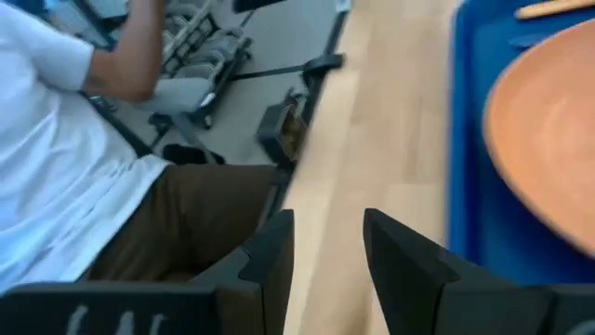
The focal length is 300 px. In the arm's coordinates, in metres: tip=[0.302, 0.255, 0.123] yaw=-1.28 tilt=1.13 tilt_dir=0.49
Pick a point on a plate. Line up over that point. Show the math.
Plate: pixel (548, 158)
Going straight down, the gripper lands at: (388, 315)
Error right in the picture: about 0.129 m
Error up in the picture: about 0.085 m
Picture right, in the arm's axes = (cos(yaw), sin(yaw)) = (cos(-1.28), sin(-1.28)) = (0.287, -0.958)
Picture up, in the arm's axes = (-sin(yaw), cos(yaw)) = (0.958, 0.287)
Move = error right * picture right + error up * picture up = 0.129 * (0.287, -0.958) + 0.085 * (0.958, 0.287) = (0.118, -0.099) m
New position = tip + move = (0.302, 0.255) + (0.118, -0.099) = (0.420, 0.156) m
Length of the move = sqrt(0.118^2 + (-0.099)^2) = 0.154 m
Lined up to begin with (within 0.02 m)? 0.154 >= 0.02, so no
